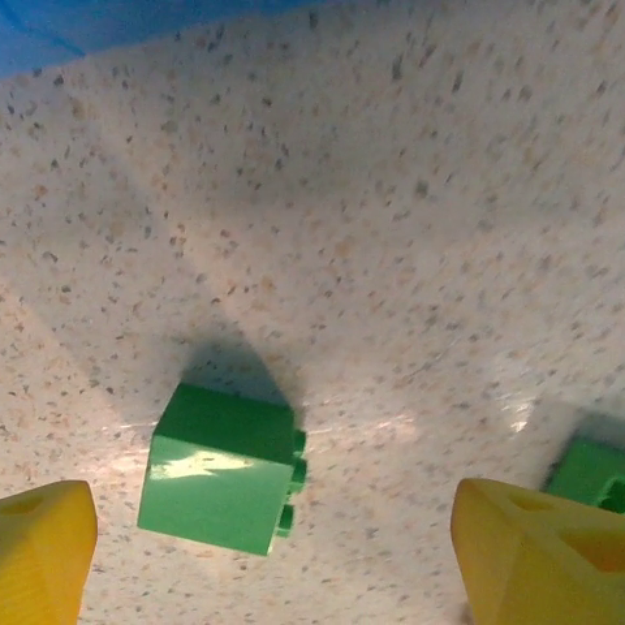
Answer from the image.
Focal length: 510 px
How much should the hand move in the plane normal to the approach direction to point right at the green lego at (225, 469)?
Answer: 0.012 m left, then 0.024 m down
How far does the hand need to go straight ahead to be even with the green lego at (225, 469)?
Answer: 0.036 m
